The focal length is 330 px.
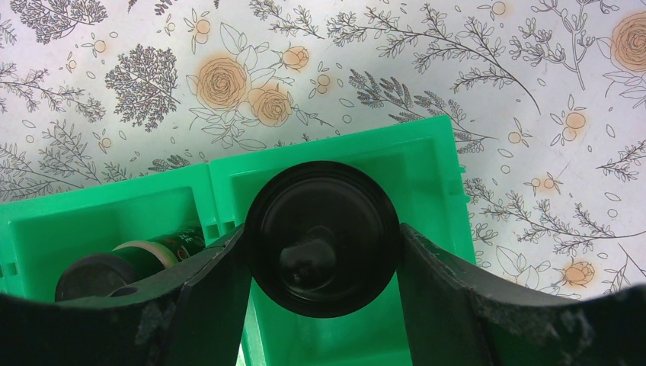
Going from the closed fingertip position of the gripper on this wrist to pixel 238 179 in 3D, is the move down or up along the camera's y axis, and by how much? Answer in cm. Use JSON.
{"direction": "up", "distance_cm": 2.2}

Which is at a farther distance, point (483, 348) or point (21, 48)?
point (21, 48)

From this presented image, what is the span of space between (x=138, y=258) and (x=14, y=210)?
0.270 ft

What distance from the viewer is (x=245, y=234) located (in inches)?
4.96

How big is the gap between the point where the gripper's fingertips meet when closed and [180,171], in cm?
7.9

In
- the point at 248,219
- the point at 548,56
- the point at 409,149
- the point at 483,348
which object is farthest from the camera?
the point at 548,56

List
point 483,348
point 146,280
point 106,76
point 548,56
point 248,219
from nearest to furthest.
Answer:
point 483,348, point 146,280, point 248,219, point 548,56, point 106,76

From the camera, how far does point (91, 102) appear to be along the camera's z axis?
0.25 metres

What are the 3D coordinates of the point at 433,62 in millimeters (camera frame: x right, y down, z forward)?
(75, -87, 230)

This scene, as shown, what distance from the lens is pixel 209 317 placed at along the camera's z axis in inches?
3.47

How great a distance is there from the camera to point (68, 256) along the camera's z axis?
0.20 meters

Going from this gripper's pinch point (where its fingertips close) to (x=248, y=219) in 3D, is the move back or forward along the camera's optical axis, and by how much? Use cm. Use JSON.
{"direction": "back", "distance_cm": 2.2}

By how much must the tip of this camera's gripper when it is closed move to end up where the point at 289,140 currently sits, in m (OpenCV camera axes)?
(-0.026, -0.052, 0.090)

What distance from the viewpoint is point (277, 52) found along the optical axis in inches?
9.32

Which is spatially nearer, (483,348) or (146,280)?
(483,348)

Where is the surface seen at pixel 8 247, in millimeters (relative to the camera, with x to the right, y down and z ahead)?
(-168, 32, 173)

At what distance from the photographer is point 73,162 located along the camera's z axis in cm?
25.1

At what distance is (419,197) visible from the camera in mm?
212

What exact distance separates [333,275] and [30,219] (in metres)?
0.18

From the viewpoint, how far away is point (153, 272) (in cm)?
15.4

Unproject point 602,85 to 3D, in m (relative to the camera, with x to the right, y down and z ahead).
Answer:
(0.189, -0.069, 0.223)

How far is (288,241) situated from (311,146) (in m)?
0.06

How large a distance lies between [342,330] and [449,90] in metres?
0.19

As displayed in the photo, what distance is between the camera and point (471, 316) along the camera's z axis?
0.218ft

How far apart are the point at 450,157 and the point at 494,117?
100mm

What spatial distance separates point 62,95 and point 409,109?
26.1 cm
